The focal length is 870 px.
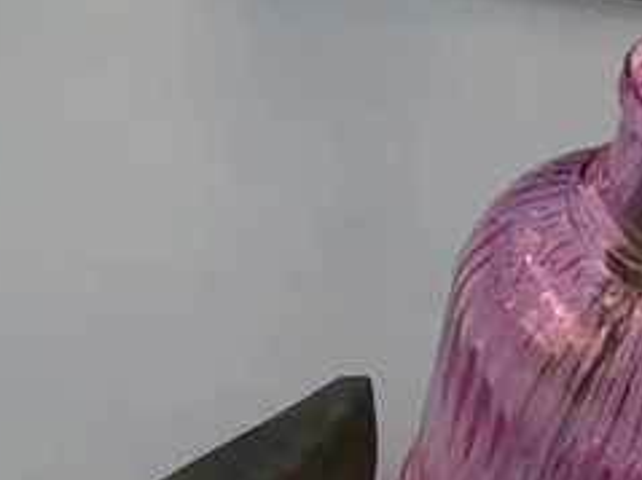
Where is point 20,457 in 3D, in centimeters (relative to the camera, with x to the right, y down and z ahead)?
(-6.5, 4.9, 21.1)

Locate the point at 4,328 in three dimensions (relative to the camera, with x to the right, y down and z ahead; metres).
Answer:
(-0.076, 0.022, 0.236)

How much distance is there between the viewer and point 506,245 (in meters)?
0.125

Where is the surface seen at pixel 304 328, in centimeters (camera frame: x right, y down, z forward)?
(-0.3, 2.4, 23.9)

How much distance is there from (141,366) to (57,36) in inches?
5.71

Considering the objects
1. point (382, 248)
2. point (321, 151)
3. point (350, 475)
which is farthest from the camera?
point (321, 151)

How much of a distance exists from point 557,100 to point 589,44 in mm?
47

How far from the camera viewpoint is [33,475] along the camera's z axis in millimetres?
208

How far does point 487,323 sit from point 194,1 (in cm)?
25.4

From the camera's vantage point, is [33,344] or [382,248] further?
[382,248]

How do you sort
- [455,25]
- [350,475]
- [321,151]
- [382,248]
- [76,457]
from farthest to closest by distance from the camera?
[455,25] → [321,151] → [382,248] → [76,457] → [350,475]

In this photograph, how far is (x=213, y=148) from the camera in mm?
289

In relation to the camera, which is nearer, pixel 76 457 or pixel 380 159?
pixel 76 457

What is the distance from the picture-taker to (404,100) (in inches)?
12.29

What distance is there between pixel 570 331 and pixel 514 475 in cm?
2.8

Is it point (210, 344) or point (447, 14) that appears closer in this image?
point (210, 344)

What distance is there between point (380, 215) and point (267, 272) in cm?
4.1

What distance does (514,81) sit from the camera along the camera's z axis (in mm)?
325

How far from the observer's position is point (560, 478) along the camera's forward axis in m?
0.123

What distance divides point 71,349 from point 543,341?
147 mm

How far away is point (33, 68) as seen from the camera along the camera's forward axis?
311 millimetres

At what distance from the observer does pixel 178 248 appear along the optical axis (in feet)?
0.846

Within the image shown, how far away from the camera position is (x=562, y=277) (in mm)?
116
